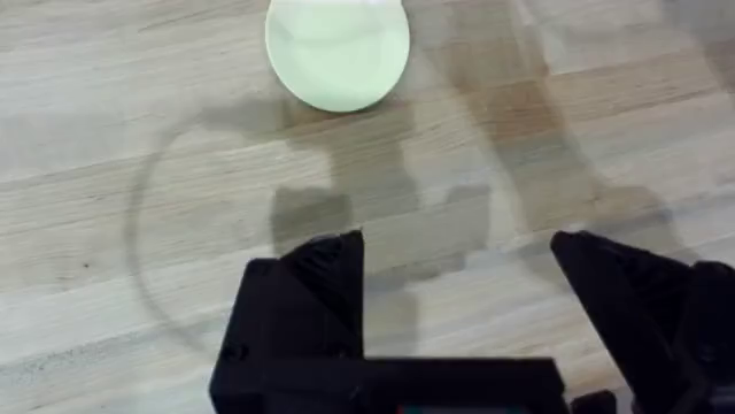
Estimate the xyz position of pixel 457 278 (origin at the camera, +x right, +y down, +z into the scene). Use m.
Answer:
(0.086, 0.062, 0.386)

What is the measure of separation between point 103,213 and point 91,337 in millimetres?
104

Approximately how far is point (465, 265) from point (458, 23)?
0.211 metres

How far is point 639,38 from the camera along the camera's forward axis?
14.95 inches

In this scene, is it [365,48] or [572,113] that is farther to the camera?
[572,113]

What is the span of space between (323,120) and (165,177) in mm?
134

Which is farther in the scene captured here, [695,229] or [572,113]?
[695,229]

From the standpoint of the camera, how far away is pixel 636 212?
1.327ft

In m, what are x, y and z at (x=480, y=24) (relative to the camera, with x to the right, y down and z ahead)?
(0.099, -0.159, 0.356)

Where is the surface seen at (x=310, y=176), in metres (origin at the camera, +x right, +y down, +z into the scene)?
(-0.045, -0.029, 0.352)

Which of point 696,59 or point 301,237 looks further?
point 696,59

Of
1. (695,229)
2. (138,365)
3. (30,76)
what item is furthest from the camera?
(695,229)

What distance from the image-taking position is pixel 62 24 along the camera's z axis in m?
0.309

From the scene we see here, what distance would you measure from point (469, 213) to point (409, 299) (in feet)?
0.313

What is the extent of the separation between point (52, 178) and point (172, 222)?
93 mm

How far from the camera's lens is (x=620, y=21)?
375 mm

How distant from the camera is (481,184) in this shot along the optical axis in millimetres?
376

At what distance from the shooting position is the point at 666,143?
1.308ft

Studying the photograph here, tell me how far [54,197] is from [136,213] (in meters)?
0.060

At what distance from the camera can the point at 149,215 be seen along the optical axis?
0.337m

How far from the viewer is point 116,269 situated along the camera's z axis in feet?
1.112

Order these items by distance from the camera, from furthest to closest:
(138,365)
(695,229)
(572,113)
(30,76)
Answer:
(695,229) → (572,113) → (138,365) → (30,76)

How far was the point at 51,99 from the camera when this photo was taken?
12.37 inches
